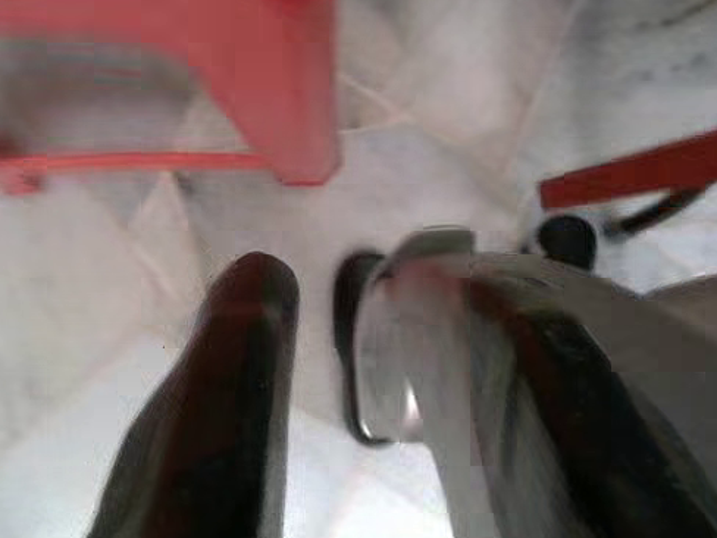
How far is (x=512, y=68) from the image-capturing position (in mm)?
619

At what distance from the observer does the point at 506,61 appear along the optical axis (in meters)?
0.618

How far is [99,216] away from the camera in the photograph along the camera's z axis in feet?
1.925

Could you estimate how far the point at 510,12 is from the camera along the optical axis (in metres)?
0.612

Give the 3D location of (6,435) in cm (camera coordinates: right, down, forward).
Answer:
(-36.0, 17.1, 60.0)

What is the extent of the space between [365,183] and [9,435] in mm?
446

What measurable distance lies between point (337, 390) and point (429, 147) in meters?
0.269

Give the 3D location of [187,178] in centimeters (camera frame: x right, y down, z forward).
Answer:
(-17.2, -9.0, 59.2)

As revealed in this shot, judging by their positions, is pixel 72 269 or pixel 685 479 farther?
pixel 72 269

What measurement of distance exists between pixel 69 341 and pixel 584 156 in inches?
22.29

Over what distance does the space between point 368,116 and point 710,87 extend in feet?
1.210

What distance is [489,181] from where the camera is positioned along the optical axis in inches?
24.77

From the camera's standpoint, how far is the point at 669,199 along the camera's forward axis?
566 mm

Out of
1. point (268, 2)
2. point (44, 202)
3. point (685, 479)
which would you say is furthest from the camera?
point (44, 202)

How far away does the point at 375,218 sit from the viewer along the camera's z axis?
24.35 inches

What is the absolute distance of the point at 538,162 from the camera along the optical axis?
0.633m

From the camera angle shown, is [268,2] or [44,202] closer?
[268,2]

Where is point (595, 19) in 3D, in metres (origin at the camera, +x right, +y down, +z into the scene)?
(0.246, -0.259, 0.624)

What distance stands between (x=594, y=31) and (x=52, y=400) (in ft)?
2.221

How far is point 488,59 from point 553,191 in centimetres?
28.8

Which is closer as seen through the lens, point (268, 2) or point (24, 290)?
point (268, 2)

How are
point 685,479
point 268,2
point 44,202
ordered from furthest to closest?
1. point 44,202
2. point 268,2
3. point 685,479

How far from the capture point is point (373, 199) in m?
0.616
